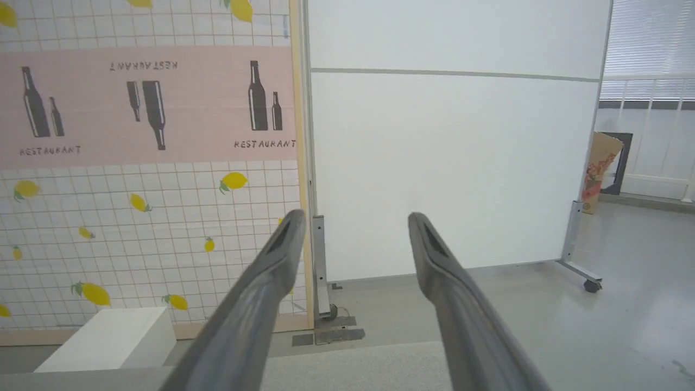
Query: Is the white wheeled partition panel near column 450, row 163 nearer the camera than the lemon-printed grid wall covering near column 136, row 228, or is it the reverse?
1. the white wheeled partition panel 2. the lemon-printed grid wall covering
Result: 2
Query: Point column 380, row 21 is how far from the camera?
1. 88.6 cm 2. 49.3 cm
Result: 1
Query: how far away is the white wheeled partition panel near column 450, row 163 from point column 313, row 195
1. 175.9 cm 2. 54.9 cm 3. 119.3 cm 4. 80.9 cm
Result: 2
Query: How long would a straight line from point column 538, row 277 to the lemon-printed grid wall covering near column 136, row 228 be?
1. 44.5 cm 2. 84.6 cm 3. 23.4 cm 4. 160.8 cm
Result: 4
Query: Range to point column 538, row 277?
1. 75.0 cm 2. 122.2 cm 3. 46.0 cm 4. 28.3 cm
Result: 2
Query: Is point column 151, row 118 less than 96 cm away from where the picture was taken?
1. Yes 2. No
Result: 1
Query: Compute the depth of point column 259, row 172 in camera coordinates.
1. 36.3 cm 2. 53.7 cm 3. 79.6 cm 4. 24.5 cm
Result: 3
